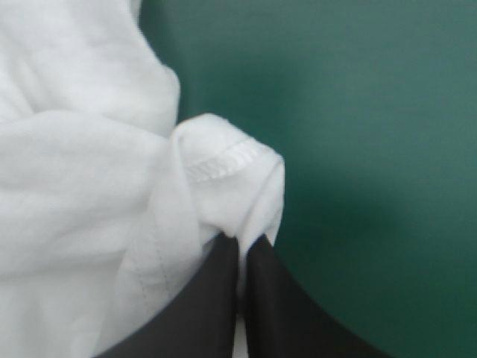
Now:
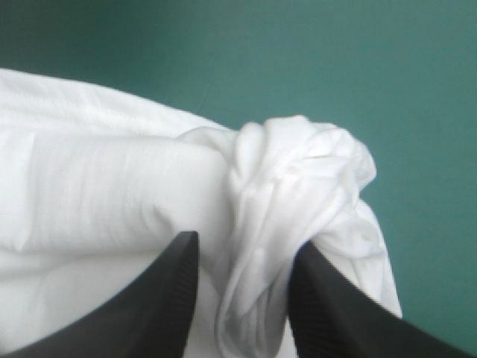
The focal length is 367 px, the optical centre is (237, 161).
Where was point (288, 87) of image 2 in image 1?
out of view
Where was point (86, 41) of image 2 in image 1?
out of view
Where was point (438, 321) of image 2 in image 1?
[351, 176]
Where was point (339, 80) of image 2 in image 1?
out of view
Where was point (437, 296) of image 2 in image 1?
[347, 139]
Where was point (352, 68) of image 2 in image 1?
out of view
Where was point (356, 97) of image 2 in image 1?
out of view
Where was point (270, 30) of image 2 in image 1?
out of view
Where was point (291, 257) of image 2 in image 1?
moved
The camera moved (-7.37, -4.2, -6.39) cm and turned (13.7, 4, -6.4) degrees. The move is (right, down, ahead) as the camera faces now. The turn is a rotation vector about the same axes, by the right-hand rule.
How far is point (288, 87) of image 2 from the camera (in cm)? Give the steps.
In image 1: out of view, so can't triangulate
Estimated depth ≈ 19.0 cm
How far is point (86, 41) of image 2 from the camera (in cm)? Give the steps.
In image 1: out of view, so can't triangulate
Estimated depth ≈ 18.9 cm
